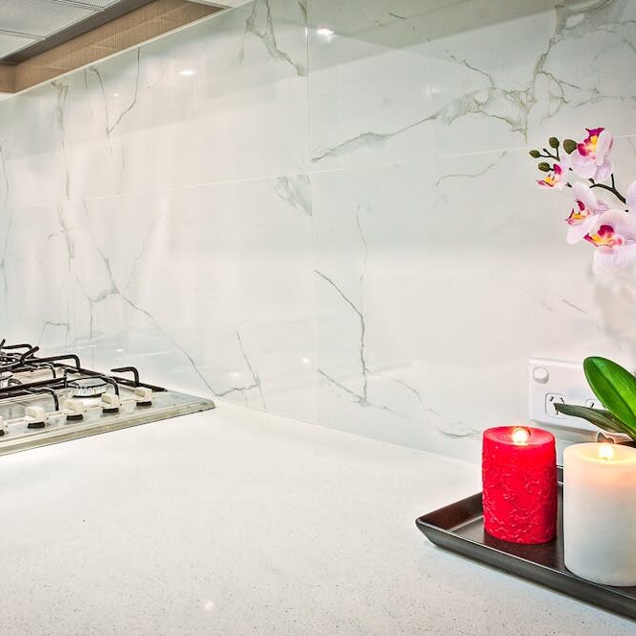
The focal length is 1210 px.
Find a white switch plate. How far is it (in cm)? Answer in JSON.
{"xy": [558, 390], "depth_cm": 131.4}
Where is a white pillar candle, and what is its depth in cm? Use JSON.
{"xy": [607, 513], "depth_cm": 105.8}
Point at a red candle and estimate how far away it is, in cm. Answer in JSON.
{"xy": [519, 484], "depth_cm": 115.5}
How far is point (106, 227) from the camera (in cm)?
210.3
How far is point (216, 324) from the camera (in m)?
1.83
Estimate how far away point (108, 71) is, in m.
2.04
